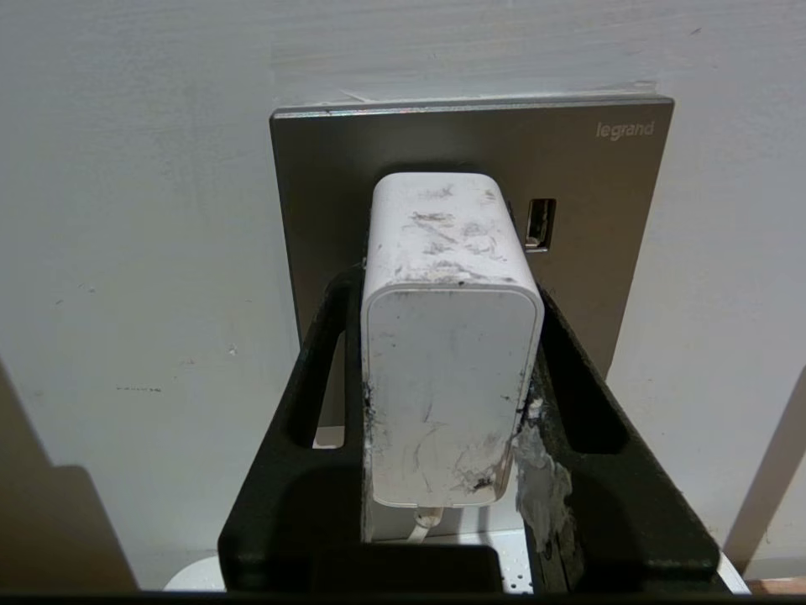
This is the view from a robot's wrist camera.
Prompt: The white adapter at (449, 336) less wide than 0.7 in?
Response: No.

Prompt: Roughly how long would you say the white adapter at (449, 336) is? Round it.
Response: 3 in.

Prompt: Find the real distance, not the image one, between the grey wall socket at (469, 151) and the white adapter at (449, 336). Round it.
Response: 2 in.

